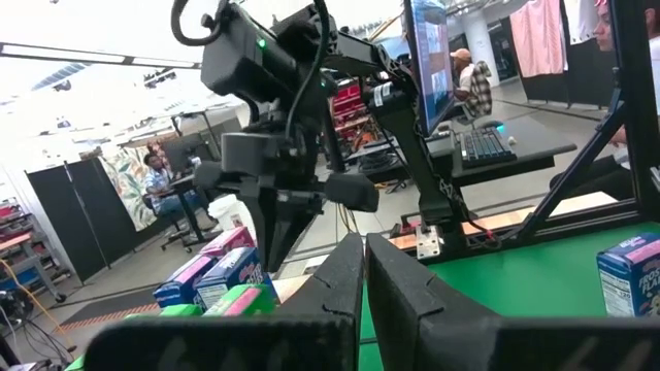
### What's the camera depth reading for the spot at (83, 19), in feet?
9.9

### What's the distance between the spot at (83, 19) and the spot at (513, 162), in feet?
12.4

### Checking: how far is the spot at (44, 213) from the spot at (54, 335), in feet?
6.1

